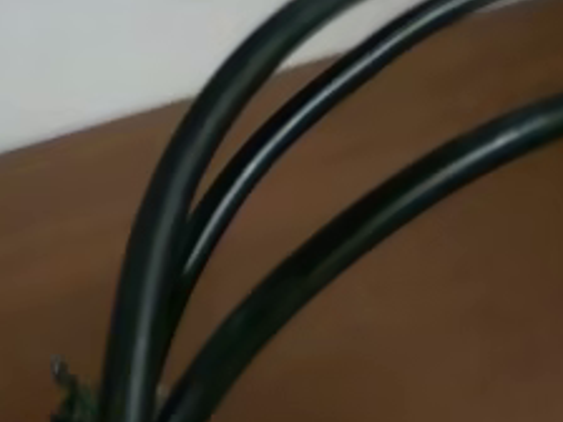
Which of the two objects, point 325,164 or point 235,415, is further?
point 325,164

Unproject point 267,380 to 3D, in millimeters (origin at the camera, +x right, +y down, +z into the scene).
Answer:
(-10, 94, 470)

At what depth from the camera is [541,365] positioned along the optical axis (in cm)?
48.3

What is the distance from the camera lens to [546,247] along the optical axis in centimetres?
54.0

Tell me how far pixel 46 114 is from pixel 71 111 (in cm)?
1.9

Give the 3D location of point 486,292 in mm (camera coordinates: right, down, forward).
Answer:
(117, 47, 515)

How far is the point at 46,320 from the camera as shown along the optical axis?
494mm

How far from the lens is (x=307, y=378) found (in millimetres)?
472

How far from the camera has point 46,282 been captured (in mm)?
513

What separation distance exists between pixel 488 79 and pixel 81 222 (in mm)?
329

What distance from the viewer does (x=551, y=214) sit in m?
0.56

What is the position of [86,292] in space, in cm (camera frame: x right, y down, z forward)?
(-12.4, 5.2, 50.9)

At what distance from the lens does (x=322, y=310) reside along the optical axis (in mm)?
505

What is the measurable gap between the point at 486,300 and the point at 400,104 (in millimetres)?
181

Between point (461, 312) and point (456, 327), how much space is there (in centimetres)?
1.2

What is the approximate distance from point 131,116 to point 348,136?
0.540 feet

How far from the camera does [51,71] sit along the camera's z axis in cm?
56.8

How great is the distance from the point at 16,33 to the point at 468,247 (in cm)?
32.9

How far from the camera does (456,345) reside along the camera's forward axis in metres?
0.49
